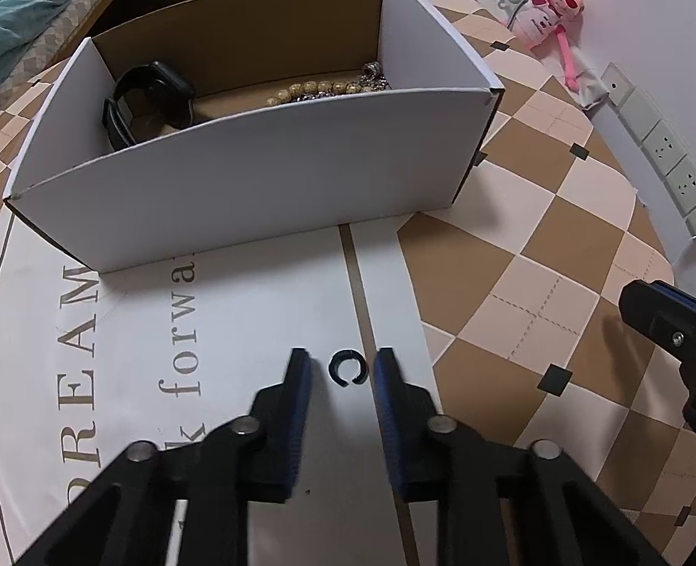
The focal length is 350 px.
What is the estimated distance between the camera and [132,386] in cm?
12.4

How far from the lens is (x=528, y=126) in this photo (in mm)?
181

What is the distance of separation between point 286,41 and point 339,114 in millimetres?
121

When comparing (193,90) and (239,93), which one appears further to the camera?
(239,93)

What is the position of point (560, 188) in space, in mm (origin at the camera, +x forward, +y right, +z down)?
(164, 119, -51)

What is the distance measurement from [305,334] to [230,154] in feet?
0.239

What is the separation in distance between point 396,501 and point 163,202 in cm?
13.7

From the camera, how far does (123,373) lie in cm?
12.5

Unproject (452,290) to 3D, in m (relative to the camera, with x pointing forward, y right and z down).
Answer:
(0.142, 0.044, 0.003)

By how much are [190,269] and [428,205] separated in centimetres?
11.1

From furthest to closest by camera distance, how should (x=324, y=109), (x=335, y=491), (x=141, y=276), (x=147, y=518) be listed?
(x=141, y=276)
(x=335, y=491)
(x=324, y=109)
(x=147, y=518)

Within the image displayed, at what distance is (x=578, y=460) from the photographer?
0.113 metres

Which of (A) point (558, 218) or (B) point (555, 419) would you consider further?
(A) point (558, 218)

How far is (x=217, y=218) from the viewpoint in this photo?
126mm

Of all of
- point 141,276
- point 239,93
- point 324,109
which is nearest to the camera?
point 324,109

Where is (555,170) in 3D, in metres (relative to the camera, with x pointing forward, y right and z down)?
(0.169, 0.120, -0.063)

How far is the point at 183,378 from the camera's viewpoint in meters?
0.126

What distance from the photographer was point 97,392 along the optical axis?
0.398ft

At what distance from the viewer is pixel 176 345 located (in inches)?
5.17

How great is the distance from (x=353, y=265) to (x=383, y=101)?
7.2 centimetres

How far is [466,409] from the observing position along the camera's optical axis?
124 mm

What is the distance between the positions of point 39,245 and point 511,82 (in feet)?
1.081

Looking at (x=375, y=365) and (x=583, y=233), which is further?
(x=583, y=233)
